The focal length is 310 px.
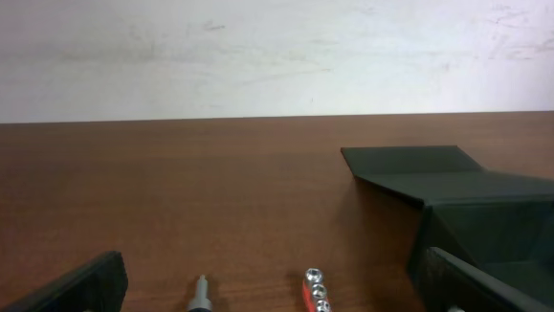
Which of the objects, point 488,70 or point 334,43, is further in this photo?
point 488,70

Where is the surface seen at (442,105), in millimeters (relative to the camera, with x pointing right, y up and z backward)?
(362, 110, -679)

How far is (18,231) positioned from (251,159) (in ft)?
1.013

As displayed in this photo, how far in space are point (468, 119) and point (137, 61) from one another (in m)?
0.683

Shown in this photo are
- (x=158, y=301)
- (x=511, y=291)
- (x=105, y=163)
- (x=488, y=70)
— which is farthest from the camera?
(x=488, y=70)

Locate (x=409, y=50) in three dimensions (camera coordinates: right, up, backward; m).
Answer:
(0.263, 0.210, -0.614)

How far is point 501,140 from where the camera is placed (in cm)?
57.7

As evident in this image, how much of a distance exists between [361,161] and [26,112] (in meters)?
0.648

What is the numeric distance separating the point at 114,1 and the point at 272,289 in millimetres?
537

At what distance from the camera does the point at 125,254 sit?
0.327 m

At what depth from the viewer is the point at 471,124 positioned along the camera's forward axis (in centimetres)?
63.6

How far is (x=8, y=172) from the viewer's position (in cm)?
45.8

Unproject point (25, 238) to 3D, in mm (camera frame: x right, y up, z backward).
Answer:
(-283, -93, -344)

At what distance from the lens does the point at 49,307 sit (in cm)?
6.3

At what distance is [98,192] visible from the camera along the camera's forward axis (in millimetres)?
421

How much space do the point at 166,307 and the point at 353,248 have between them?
197 millimetres

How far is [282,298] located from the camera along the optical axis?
0.285 metres

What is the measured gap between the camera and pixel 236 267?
31.5cm

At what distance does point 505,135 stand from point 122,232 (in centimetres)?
67.3

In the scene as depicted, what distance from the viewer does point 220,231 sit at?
36.1 cm

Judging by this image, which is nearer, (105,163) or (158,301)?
(158,301)

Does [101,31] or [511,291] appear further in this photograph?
[101,31]

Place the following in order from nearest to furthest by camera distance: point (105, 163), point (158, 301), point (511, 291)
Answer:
1. point (511, 291)
2. point (158, 301)
3. point (105, 163)
